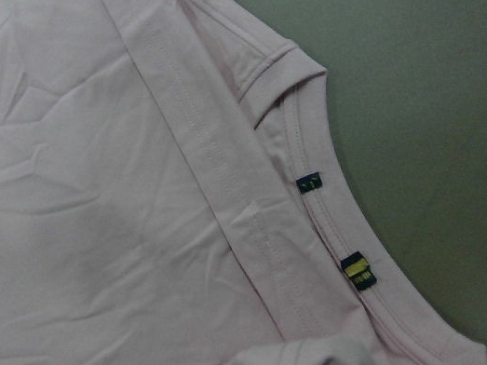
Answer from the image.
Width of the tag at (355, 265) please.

0.012 meters

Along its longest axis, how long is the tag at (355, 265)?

0.017 meters

